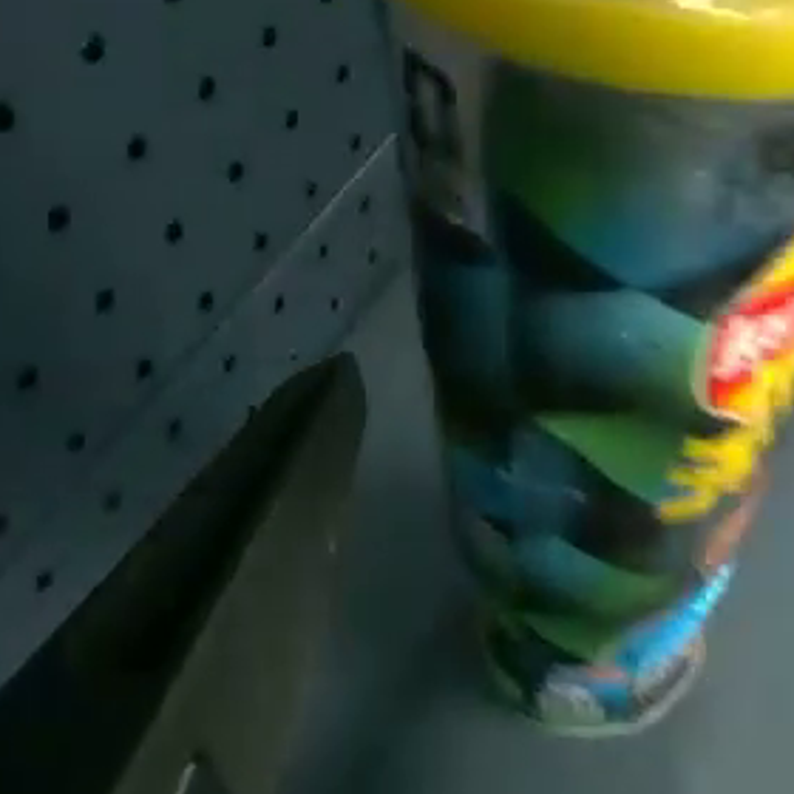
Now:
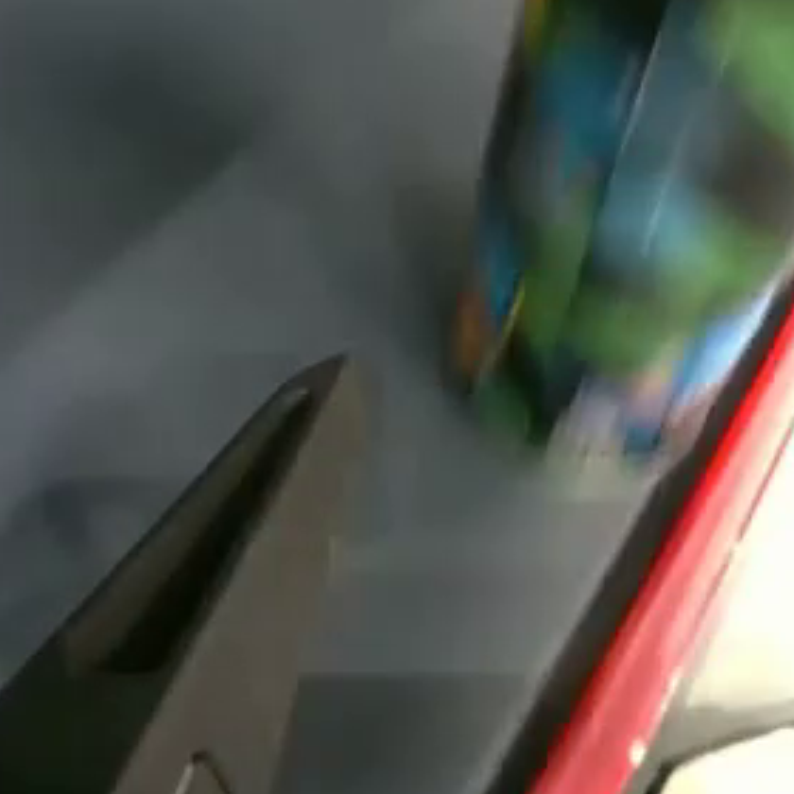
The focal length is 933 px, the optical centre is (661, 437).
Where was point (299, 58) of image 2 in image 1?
hidden
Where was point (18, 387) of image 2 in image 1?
out of view
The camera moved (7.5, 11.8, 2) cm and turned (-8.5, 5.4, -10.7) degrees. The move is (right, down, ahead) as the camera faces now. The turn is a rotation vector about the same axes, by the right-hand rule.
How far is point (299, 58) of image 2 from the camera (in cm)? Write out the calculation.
Same point in image 1: hidden, so can't triangulate
Depth ~ 25.9 cm
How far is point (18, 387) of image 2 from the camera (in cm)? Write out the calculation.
Same point in image 1: out of view, so can't triangulate
Depth ~ 20.1 cm
